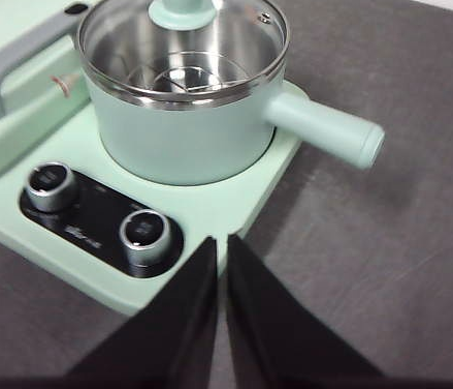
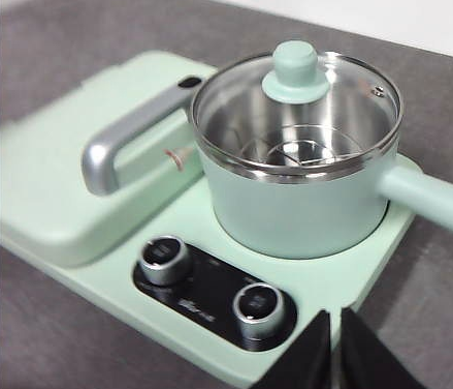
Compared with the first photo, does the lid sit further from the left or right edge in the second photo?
left
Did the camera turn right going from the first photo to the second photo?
no
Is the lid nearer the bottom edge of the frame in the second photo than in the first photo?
yes
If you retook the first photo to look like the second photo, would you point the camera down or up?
up
